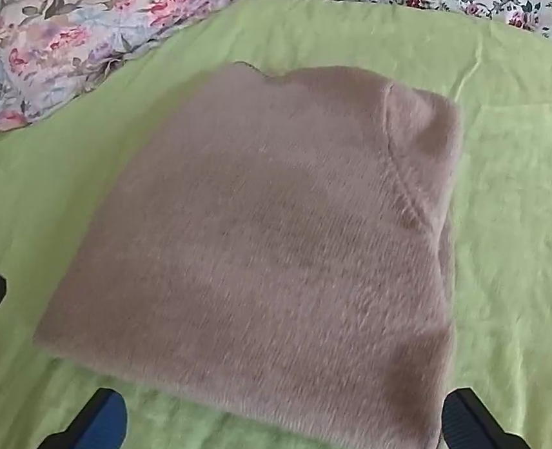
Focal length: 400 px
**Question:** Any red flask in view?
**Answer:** Nope

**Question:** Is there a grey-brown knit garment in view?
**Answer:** Yep

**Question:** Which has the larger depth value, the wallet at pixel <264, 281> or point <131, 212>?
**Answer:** Not visible

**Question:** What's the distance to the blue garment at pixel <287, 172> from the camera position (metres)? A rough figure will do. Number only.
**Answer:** No blue garment in view

